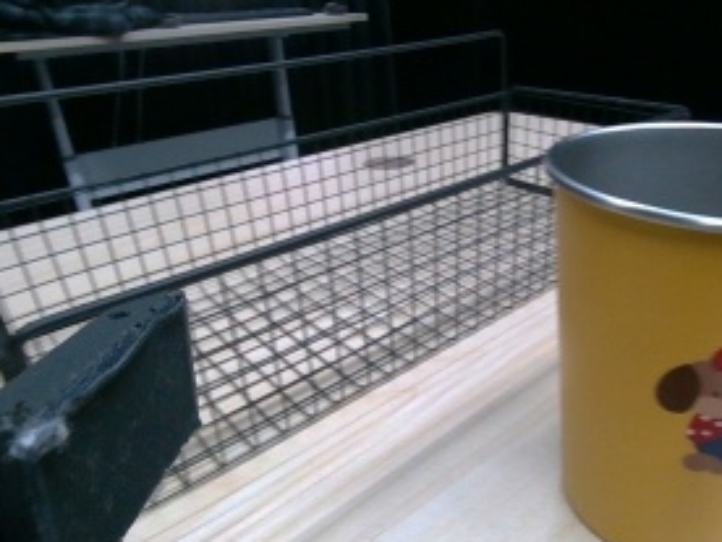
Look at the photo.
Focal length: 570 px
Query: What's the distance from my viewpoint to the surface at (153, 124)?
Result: About 84.2 in.
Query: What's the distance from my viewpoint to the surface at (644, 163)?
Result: About 6.6 in.
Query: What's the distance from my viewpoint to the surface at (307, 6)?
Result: About 82.8 in.
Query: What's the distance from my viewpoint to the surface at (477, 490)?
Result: About 7.5 in.
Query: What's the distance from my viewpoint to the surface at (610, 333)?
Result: About 5.2 in.
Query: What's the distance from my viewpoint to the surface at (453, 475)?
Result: About 7.8 in.
